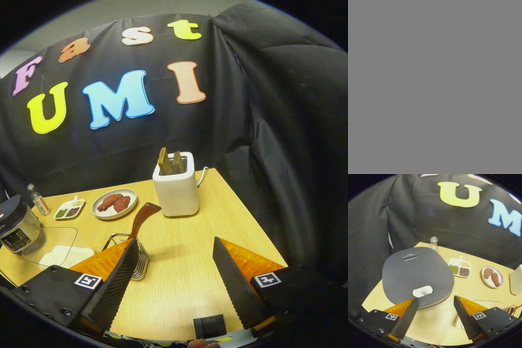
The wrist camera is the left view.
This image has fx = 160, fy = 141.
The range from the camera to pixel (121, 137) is 29 cm.
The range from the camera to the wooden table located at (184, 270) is 11 cm.
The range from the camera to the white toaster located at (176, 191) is 17 cm.
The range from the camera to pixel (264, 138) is 28 cm.
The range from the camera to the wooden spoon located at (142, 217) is 10 cm.
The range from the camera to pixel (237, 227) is 15 cm.
